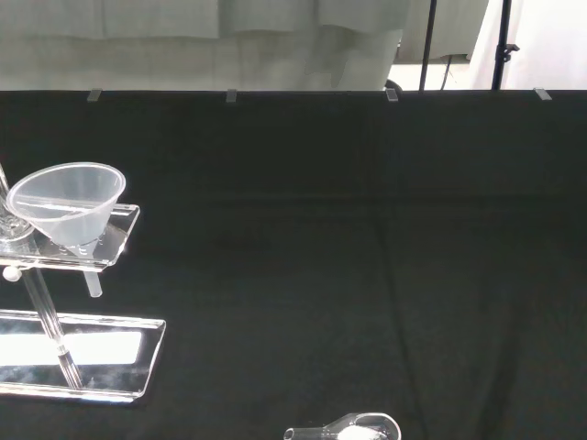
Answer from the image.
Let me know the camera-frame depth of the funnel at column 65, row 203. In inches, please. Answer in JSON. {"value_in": 18.4}
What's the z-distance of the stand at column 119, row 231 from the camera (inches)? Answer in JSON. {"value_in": 18.6}
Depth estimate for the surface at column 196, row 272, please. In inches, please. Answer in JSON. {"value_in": 26.9}
